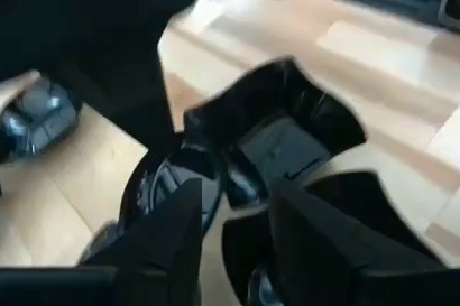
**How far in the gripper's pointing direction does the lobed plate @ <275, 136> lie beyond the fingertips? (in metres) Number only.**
0.141

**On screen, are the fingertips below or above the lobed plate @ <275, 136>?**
below

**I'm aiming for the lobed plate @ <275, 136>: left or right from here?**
right

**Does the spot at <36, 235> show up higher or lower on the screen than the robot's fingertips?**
lower

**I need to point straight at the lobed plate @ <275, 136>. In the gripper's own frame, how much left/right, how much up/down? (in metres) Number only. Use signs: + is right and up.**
(0.039, -0.033)

